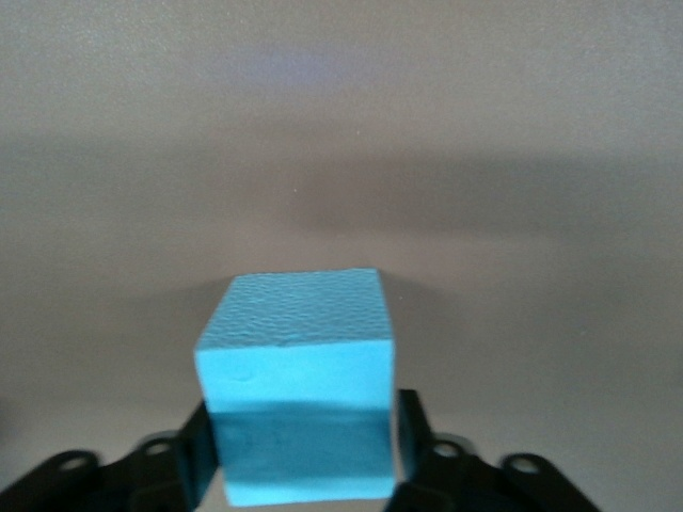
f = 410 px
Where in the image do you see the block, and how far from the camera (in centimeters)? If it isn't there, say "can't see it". 297,363, 12 cm
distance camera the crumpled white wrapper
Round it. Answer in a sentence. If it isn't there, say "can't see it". can't see it
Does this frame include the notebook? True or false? false
